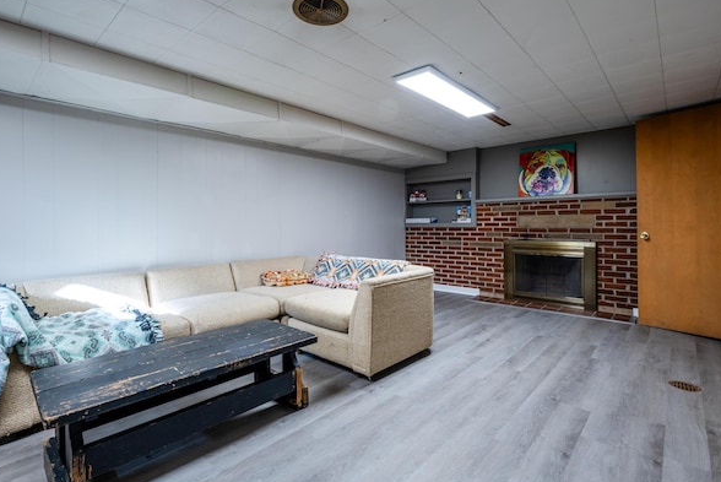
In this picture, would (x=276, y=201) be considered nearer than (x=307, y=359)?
No

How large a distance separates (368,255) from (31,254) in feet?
13.5

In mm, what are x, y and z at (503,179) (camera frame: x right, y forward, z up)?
(2138, 5563, 918)

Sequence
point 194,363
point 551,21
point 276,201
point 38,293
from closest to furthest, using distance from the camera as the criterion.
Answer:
point 194,363
point 551,21
point 38,293
point 276,201

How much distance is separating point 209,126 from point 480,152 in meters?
4.00

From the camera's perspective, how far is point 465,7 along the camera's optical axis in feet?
6.58

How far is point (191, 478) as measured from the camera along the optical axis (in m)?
1.63

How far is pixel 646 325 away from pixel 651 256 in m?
0.75

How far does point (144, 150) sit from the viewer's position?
3.39m

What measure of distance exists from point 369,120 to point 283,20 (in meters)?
2.10

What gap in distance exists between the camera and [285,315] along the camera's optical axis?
3372 millimetres

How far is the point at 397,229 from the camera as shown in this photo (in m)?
6.54

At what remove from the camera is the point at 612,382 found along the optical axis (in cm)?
263

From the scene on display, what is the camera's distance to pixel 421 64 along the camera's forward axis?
2.69m

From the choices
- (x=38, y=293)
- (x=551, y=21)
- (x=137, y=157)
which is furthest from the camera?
(x=137, y=157)

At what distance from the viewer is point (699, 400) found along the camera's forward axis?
2353mm

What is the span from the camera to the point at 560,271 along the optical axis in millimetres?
5024

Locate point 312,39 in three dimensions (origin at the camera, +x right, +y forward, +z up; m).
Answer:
(-0.31, 2.31, 1.26)

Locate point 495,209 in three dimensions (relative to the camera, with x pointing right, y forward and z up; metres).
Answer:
(2.03, 5.57, 0.48)

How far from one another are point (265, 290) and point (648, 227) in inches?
161

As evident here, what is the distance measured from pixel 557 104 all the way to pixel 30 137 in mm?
4591

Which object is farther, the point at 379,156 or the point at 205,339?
the point at 379,156

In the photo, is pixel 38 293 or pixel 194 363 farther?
pixel 38 293
